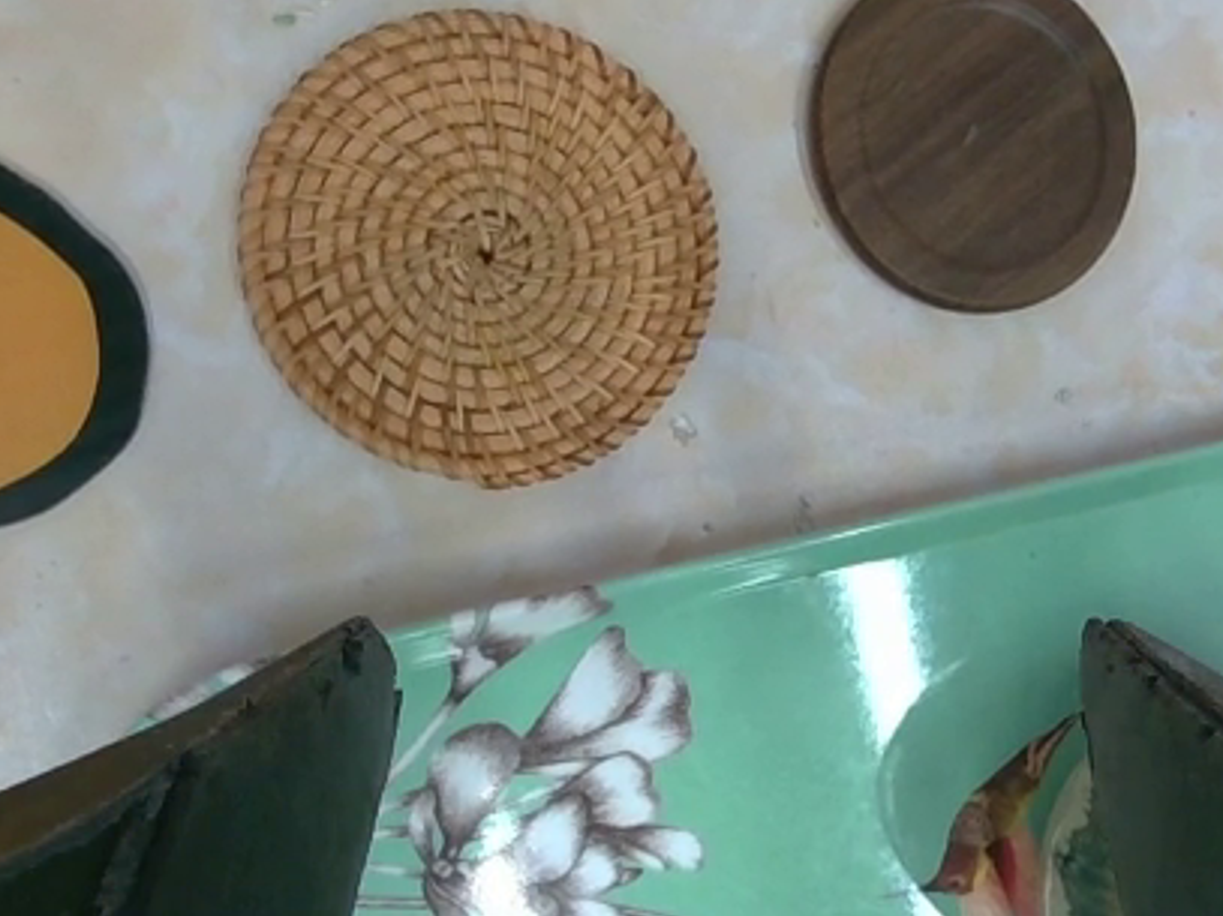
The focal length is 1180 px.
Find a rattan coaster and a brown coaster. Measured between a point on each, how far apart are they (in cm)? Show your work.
Rattan coaster: at (479, 214), depth ≈ 26.7 cm
Brown coaster: at (972, 118), depth ≈ 29.6 cm
Gap across the image ≈ 12.2 cm
Depth gap = 29.6 - 26.7 = 2.9 cm
Straight-line distance = √(gap across the image² + depth gap²) = √(12.2² + 2.9²) = 12.5 cm
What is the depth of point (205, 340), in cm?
25.7
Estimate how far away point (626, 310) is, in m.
0.276
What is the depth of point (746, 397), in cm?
28.9
